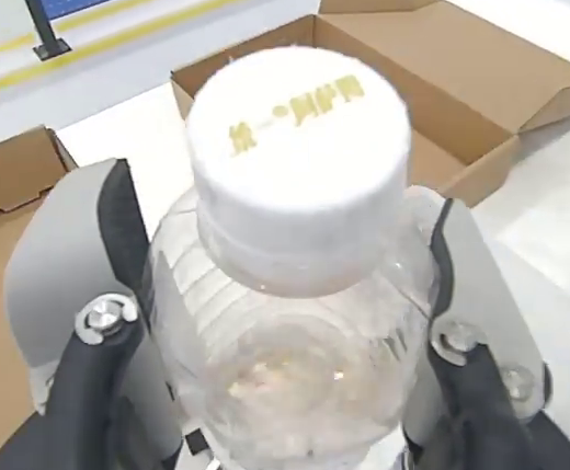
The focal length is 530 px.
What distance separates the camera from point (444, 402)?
8.7 centimetres

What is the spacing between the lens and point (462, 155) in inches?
22.30

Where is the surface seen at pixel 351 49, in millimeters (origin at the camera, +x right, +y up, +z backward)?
(82, 229, -638)

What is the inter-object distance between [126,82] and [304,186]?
223.5cm

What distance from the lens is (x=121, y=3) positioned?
8.184 ft

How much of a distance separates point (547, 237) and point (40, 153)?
1.692 feet

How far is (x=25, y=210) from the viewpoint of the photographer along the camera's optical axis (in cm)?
54.9

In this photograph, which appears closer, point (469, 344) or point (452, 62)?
point (469, 344)

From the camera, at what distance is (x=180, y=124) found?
0.63 metres

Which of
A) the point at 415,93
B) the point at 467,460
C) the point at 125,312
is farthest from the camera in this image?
the point at 415,93

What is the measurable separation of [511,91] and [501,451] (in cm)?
59.7

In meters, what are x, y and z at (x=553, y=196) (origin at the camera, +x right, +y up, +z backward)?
(0.281, 0.040, -0.535)

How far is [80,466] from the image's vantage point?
0.07m

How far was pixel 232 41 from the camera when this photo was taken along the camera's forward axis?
2.29 meters

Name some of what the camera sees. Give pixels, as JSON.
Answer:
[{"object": "clear bottle", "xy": [283, 353]}]

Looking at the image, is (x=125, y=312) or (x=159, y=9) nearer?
(x=125, y=312)

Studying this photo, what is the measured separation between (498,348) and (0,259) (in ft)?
1.71

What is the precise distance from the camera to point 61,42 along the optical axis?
2.34 m
